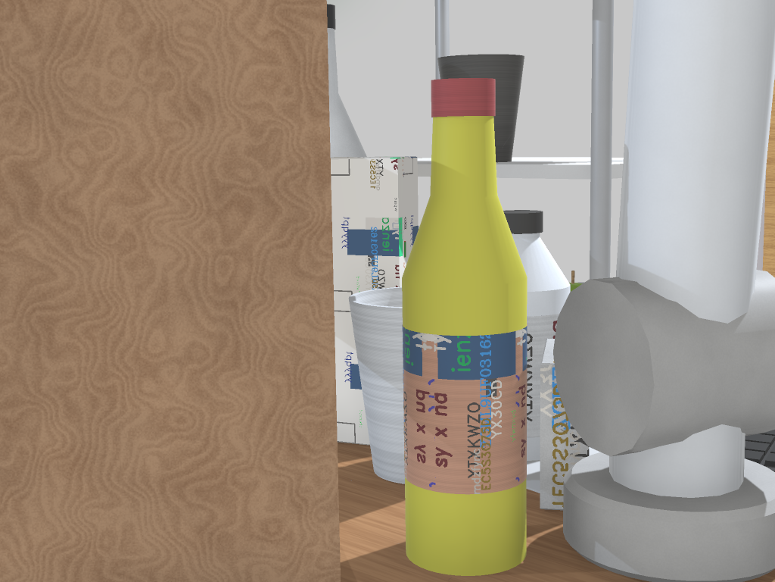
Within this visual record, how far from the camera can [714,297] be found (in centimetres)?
48.0

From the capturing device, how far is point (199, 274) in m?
0.430

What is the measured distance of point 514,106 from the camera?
2.782ft

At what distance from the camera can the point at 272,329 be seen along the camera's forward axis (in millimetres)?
439

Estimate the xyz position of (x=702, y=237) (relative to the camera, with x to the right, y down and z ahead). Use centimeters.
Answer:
(14.1, -2.4, 47.3)

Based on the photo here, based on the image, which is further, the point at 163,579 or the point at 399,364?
the point at 399,364

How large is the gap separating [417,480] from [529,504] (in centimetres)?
11.5

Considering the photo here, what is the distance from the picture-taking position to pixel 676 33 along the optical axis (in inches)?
18.12

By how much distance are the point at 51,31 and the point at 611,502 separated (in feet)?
1.043

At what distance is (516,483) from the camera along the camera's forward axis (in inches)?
19.84

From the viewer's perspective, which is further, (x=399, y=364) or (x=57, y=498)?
(x=399, y=364)

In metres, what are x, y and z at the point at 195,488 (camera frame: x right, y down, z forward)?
(-0.080, 0.082, 0.442)

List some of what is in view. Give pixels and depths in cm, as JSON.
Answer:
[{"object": "bottle", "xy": [465, 353], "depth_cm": 48.4}]

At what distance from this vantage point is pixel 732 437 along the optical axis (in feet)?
1.637

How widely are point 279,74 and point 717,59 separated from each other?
0.617 feet

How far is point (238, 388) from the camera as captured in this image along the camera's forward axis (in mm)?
440

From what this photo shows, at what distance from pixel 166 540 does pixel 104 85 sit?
18.7 cm
